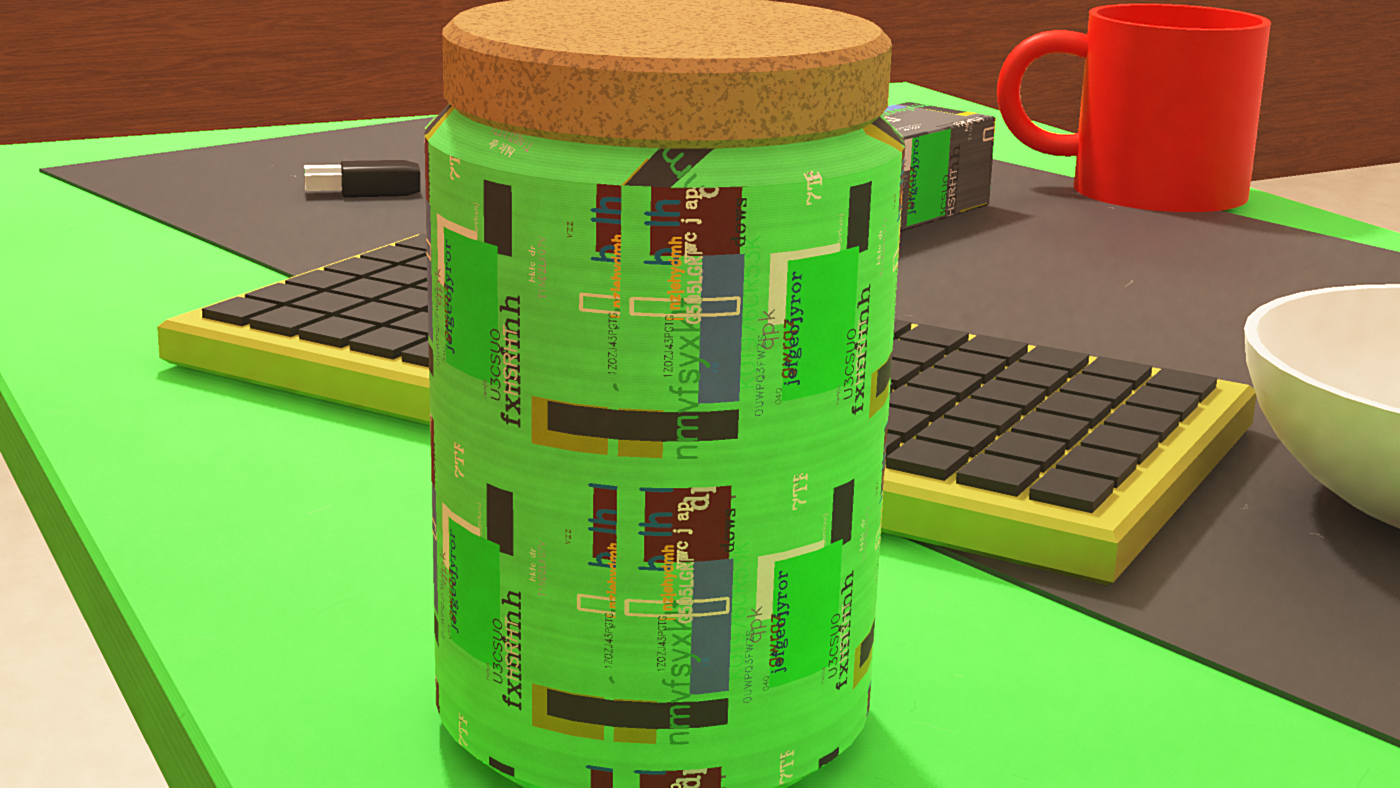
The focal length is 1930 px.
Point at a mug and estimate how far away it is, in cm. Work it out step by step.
Location: (1154, 104)
Endpoints: (997, 86), (1258, 118)
Size in the image = √((1258 - 997)² + (118 - 86)²) = 263 px
Real size ≈ 11.1 cm
Depth = focal length · real size / size in the image = 1930 · 11.1 / 263 = 81.5 cm
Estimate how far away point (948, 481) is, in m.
0.478
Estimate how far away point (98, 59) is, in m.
2.840
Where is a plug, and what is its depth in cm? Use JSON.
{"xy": [365, 178], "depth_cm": 79.5}
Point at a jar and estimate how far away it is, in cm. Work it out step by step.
Location: (659, 386)
Endpoints: (430, 394), (889, 394)
Size in the image = 889 - 430 = 459 px
Real size ≈ 8.4 cm
Depth = focal length · real size / size in the image = 1930 · 8.4 / 459 = 35.3 cm
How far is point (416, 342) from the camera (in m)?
0.564
